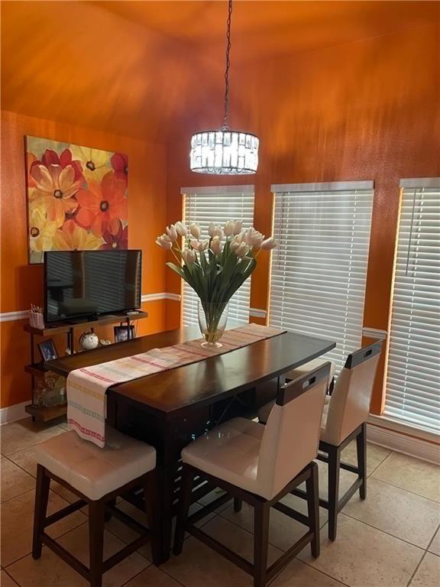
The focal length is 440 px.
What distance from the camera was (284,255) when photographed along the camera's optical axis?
390cm

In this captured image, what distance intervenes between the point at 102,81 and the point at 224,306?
2182mm

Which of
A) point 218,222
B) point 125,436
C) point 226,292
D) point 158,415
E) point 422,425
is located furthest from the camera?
point 218,222

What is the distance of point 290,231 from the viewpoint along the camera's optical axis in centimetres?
383

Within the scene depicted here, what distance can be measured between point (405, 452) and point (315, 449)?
61.3 inches

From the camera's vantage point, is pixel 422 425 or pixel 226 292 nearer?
pixel 226 292

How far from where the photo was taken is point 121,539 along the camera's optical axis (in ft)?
7.65

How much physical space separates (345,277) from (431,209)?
0.80 metres

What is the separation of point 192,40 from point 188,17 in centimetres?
36

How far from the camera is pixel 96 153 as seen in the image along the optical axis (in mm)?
3992

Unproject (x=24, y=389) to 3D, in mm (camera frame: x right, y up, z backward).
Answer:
(-1666, -818, -3730)

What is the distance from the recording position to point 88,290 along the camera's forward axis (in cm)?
376

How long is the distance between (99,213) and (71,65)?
1.28 m

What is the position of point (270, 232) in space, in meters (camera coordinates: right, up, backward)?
(0.46, 0.55, -3.96)

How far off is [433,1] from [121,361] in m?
2.84

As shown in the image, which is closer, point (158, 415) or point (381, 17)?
point (158, 415)

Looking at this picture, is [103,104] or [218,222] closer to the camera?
[103,104]

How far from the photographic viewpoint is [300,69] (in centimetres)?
351

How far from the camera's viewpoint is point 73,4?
9.04 ft

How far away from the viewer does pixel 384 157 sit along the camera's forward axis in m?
3.21

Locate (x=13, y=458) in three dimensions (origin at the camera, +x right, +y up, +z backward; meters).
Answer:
(-1.46, -1.16, -3.08)

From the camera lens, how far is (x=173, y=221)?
476 centimetres

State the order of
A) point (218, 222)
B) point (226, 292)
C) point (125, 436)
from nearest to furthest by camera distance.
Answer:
1. point (125, 436)
2. point (226, 292)
3. point (218, 222)
